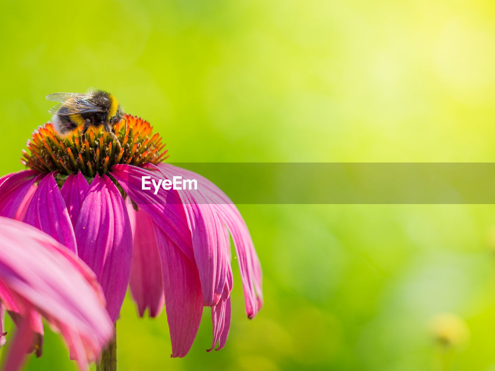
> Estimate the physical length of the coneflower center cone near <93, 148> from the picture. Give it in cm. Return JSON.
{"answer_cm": 3.4}
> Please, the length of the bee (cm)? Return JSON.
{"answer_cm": 1.9}
